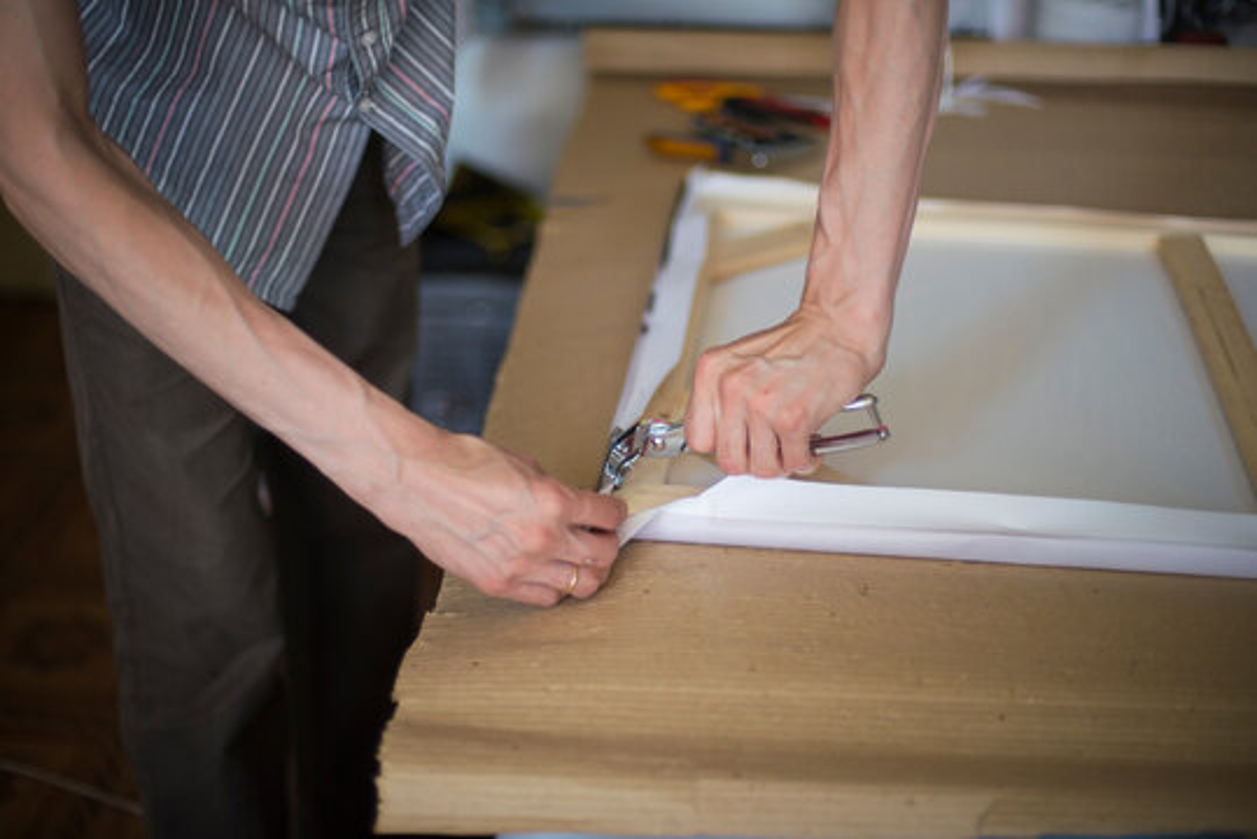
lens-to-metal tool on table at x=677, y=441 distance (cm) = 107.8
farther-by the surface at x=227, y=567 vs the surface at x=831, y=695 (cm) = 30.2
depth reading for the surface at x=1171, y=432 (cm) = 110.9
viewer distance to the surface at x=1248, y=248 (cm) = 129.2
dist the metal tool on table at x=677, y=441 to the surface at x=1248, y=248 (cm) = 49.4
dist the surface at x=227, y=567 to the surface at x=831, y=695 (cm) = 49.6
